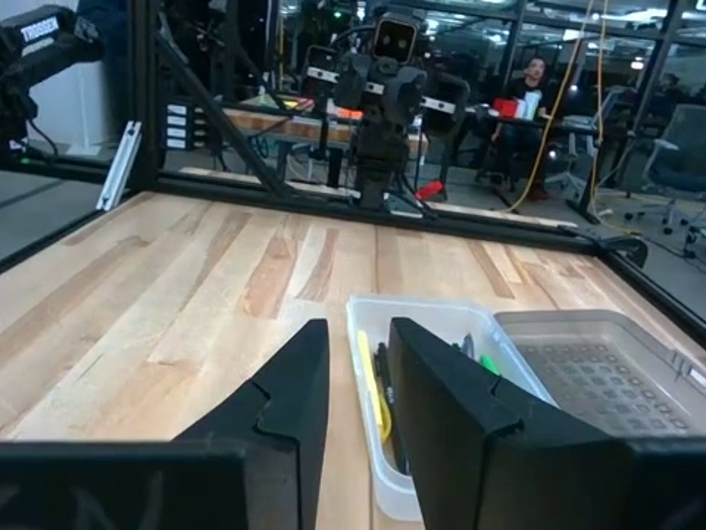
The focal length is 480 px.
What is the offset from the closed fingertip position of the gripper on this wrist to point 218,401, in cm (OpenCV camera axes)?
(-9.9, 7.8, 22.4)

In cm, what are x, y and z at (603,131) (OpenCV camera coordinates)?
(199.9, -106.4, 392.6)

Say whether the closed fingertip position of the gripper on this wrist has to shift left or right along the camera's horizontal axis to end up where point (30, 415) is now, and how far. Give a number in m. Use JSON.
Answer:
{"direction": "left", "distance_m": 0.211}

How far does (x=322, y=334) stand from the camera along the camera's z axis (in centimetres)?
9.5

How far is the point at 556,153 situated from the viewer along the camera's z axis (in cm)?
401.9

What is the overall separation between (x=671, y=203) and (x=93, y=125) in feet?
15.750

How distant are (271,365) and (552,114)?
13.284ft

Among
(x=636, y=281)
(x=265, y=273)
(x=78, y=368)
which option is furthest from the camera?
(x=636, y=281)

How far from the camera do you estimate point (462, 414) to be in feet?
0.226

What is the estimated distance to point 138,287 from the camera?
464mm

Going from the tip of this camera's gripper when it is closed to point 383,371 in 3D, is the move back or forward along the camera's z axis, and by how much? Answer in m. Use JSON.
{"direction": "forward", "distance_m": 0.280}

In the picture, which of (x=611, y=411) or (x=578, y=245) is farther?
(x=578, y=245)

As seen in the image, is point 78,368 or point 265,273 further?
point 265,273

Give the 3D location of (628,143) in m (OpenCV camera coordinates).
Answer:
(2.201, -0.971, 3.940)

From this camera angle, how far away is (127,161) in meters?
0.688

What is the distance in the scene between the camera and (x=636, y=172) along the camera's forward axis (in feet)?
13.257

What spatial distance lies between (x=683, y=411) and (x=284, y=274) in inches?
15.11

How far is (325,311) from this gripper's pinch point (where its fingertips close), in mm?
372

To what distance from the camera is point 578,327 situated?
470mm

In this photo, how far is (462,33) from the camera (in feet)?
12.479

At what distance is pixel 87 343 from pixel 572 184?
4.363m

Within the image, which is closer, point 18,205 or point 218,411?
point 218,411

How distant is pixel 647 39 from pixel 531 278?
415.3 centimetres

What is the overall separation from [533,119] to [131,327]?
375.4 cm

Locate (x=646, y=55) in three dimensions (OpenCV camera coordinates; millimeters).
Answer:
(2281, -1633, 3834)

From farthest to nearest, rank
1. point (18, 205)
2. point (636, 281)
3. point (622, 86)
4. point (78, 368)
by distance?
point (622, 86)
point (18, 205)
point (636, 281)
point (78, 368)

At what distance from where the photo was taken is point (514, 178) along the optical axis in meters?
4.079
